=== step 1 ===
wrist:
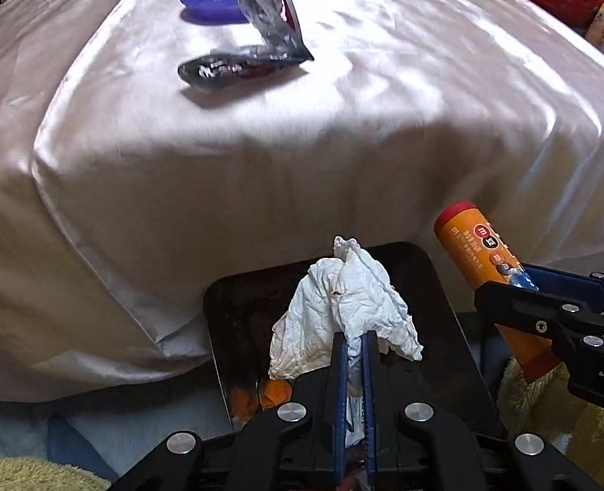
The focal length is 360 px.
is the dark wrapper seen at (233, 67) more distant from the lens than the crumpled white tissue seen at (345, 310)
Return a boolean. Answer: True
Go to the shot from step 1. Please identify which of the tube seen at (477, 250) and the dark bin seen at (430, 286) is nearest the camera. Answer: The tube is nearer the lens.
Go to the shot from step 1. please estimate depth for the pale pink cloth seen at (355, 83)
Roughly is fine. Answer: Close to 17 cm.
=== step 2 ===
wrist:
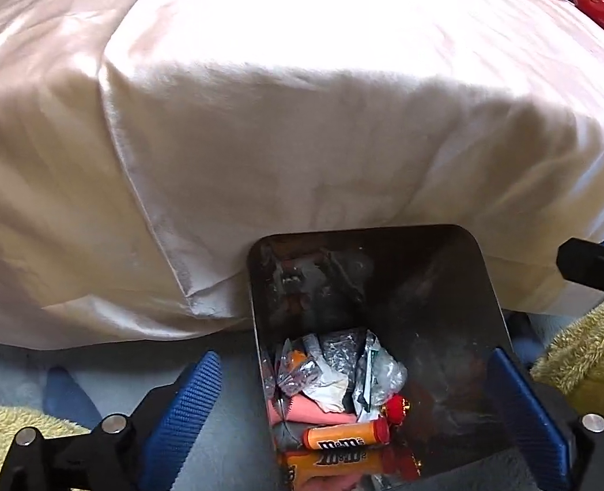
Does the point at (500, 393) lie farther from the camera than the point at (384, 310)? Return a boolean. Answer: False
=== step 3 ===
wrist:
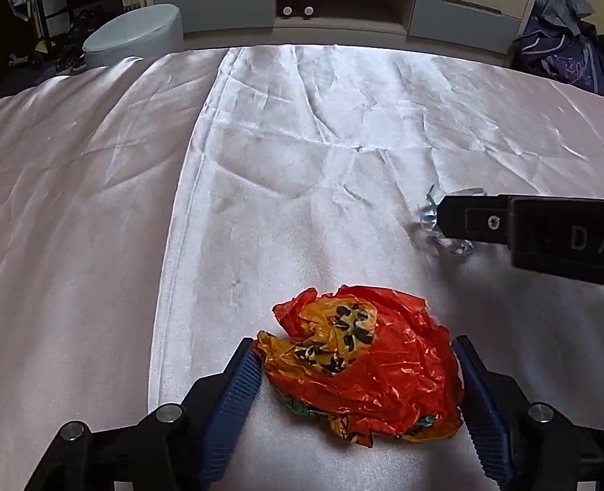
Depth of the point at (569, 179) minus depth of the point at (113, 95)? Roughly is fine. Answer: Estimated -5 cm.
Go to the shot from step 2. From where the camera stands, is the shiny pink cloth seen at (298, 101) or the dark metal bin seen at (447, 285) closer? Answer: The shiny pink cloth sits closer.
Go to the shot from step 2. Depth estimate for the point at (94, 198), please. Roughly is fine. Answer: Looks like 17 cm.
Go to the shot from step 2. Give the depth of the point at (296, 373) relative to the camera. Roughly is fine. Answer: 40 cm.
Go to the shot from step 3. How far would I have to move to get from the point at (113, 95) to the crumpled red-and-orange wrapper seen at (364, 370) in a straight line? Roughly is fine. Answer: Around 28 cm.
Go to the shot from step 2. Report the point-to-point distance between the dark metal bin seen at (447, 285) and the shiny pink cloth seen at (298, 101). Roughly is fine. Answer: I'd say 25 cm.
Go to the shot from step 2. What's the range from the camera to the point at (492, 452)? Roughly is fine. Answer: Maybe 19 cm.
